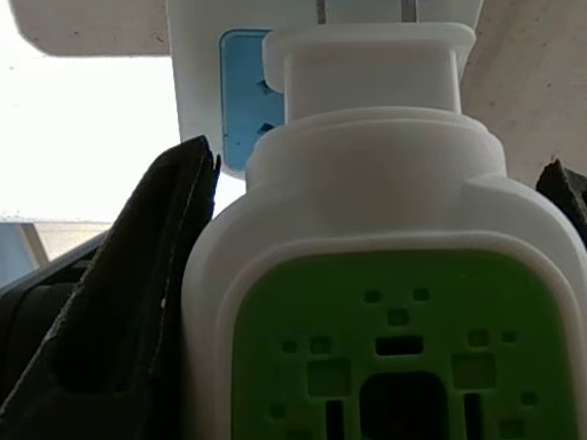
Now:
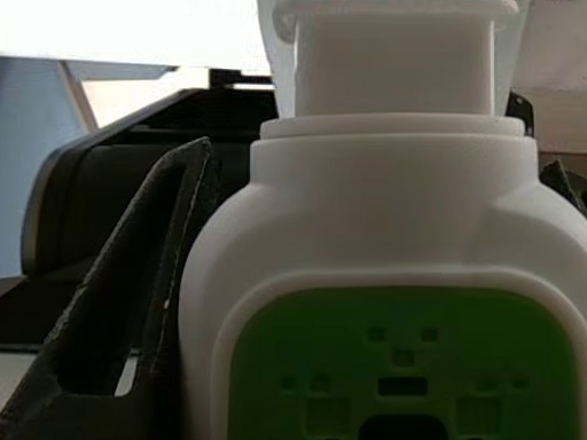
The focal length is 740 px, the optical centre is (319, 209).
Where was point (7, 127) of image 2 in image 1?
out of view
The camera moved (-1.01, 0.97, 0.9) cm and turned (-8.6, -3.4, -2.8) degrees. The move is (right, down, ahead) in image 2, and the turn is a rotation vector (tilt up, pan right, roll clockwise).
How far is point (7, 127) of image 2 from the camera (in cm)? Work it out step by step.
In image 1: out of view, so can't triangulate
Estimated depth ≈ 113.5 cm
